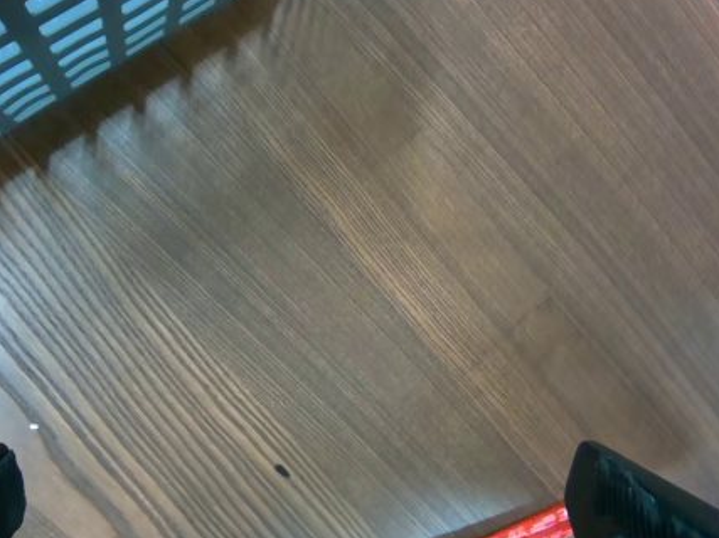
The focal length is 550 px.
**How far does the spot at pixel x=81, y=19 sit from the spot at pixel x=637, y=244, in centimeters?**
43.3 centimeters.

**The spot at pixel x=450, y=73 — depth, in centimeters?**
42.2 centimeters.

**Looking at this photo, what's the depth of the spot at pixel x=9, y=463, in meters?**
0.087 meters.

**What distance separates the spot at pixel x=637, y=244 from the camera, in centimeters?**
47.2 centimeters.

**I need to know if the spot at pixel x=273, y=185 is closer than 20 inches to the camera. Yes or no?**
Yes.

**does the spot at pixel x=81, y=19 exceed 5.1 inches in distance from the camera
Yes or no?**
Yes.

